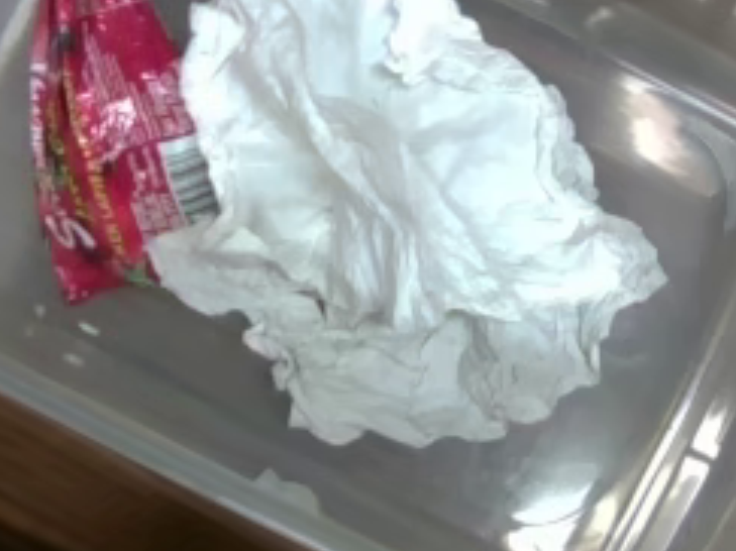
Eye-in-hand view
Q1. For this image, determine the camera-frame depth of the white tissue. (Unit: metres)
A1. 0.287 m

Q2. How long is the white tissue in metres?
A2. 0.163 m

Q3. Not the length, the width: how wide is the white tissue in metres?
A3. 0.114 m

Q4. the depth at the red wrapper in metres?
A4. 0.297 m

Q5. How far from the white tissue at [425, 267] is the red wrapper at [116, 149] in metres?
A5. 0.101 m

